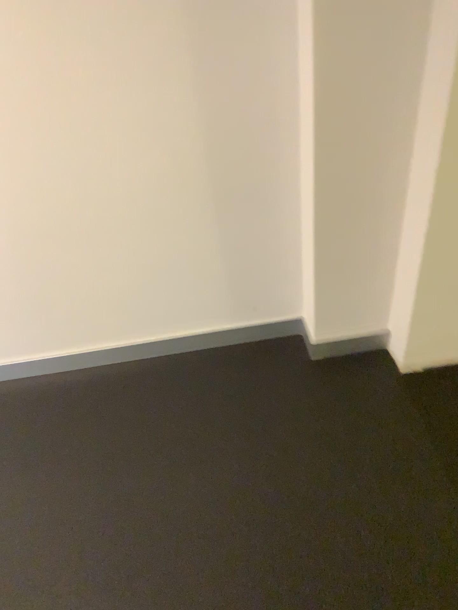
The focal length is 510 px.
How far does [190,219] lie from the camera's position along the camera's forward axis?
1.46 m

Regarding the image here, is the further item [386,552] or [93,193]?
[93,193]

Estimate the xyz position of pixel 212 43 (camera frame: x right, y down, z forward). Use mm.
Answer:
(-40, -592, 1148)

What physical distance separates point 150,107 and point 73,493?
1083 mm

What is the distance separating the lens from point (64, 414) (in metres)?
1.67

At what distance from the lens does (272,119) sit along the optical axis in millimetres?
1281

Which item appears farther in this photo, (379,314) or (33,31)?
(379,314)

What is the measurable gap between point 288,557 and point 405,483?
1.23ft

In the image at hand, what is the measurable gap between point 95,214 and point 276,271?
1.92ft

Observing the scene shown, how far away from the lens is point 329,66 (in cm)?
109

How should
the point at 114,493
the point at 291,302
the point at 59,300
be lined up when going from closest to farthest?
the point at 114,493, the point at 59,300, the point at 291,302

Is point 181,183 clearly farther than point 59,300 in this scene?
No

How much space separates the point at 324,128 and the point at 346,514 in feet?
3.22

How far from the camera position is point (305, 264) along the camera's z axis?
1579 millimetres

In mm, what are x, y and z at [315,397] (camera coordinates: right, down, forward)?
(271, 302, 1611)

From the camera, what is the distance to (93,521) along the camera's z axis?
139 cm

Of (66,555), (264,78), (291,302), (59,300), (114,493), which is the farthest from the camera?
(291,302)

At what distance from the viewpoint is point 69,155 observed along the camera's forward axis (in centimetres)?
130

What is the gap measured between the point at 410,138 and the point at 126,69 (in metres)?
0.69

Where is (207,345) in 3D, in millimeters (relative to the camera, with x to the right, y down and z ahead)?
(-79, 150, 1797)

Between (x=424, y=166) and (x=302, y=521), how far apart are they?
947 mm

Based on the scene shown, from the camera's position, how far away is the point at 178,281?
1.61 metres

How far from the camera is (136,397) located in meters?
1.70
